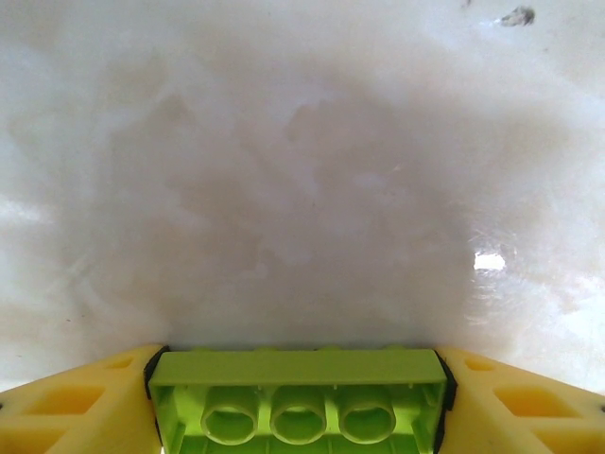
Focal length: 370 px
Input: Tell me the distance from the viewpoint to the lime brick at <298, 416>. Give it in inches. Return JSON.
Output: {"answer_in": 3.3}
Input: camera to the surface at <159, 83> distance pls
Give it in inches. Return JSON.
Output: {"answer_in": 2.6}
